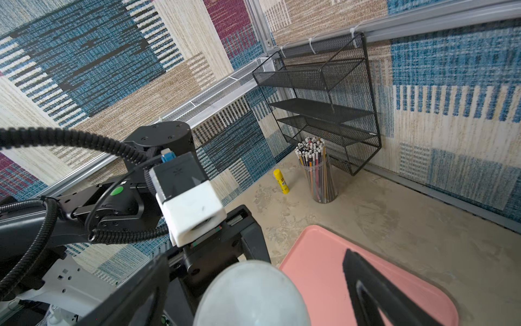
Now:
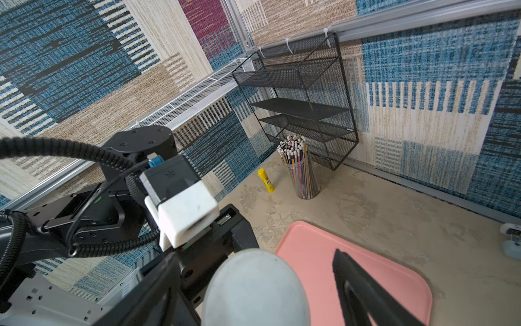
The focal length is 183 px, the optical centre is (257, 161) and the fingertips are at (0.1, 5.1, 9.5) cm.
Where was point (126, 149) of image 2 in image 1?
[146, 143]
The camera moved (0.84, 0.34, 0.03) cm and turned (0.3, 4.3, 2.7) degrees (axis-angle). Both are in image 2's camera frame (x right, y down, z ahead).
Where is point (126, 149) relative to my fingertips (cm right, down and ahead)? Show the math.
Match in image 1: (146, 143)
Lens distortion: small
Without the rotation = (146, 143) rotated by (-0.3, -4.3, -2.7) degrees = (126, 149)
Shift in x = 126 - 126 = 0 px, too small to triangulate
Estimated depth ≈ 17.9 cm
Right of the camera = (x - centre x) * depth / focal length = (126 - 257) * 17.9 / 183 = -12.8 cm
Down from the camera = (y - centre y) * depth / focal length = (149 - 161) * 17.9 / 183 = -1.2 cm
Offset = (right, down, depth) - fingertips = (-12.8, -1.2, 17.9) - (0.1, 5.1, 9.5) = (-12.9, -6.3, 8.4) cm
Between the fingers? no
